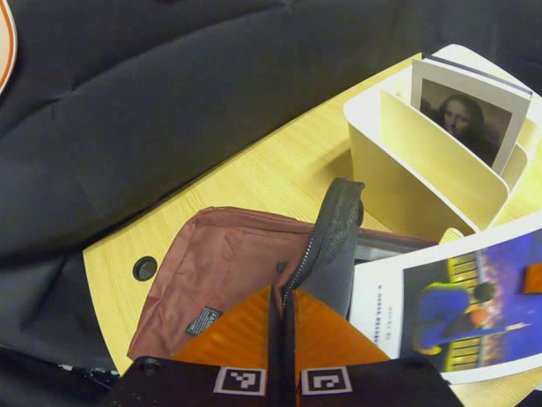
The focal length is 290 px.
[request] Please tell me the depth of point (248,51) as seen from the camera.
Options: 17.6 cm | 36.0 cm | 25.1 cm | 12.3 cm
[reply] 36.0 cm
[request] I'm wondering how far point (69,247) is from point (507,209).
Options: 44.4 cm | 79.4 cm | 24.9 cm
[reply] 79.4 cm
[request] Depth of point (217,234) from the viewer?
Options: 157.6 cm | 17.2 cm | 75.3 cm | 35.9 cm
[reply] 35.9 cm
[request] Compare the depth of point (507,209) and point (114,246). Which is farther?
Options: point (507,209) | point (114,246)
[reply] point (114,246)
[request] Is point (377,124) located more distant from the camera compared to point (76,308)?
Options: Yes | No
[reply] No
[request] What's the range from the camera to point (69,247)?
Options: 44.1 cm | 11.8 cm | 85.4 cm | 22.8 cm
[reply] 44.1 cm
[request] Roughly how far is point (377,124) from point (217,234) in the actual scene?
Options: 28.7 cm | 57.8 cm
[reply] 28.7 cm
